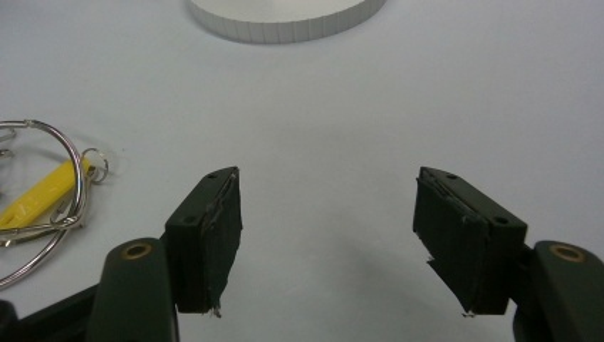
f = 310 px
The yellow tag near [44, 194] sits one hundred forty-nine millimetres from the camera.
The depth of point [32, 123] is one hundred sixty-two millimetres.
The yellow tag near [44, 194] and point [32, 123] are forty-three millimetres apart.
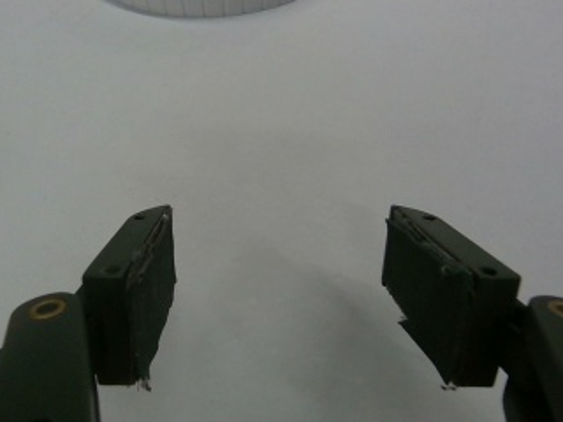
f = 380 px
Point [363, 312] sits one hundred twenty-three millimetres from the camera.
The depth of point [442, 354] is seventy-seven millimetres.
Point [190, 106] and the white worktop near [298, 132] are forty-eight millimetres apart.
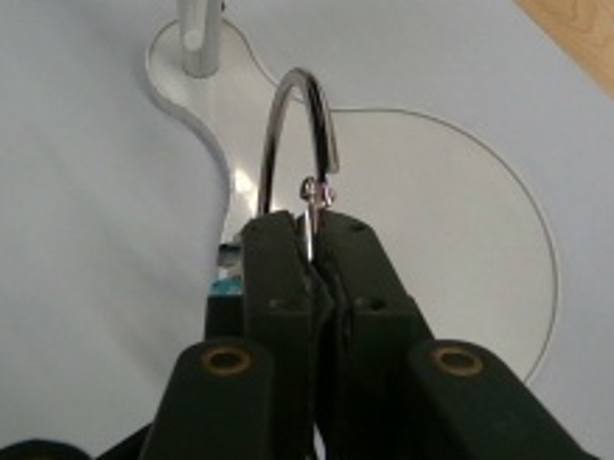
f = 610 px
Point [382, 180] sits three hundred sixteen millimetres from the camera.
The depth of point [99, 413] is two hundred seventy-nine millimetres.
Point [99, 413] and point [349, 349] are two hundred thirty-four millimetres apart.
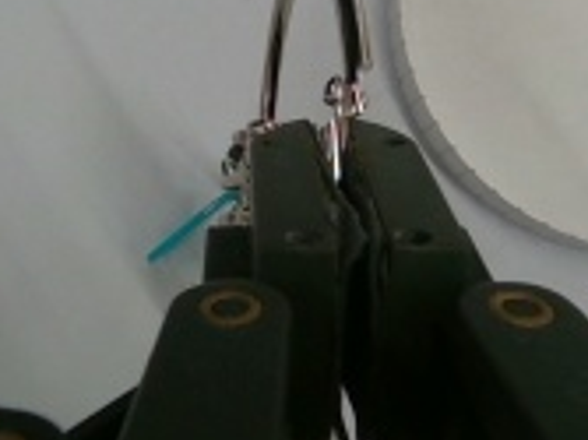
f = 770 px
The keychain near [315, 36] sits two hundred seventy-two millimetres from the camera.
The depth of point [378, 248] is eighty-four millimetres.
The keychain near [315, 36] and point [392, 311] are two hundred five millimetres apart.
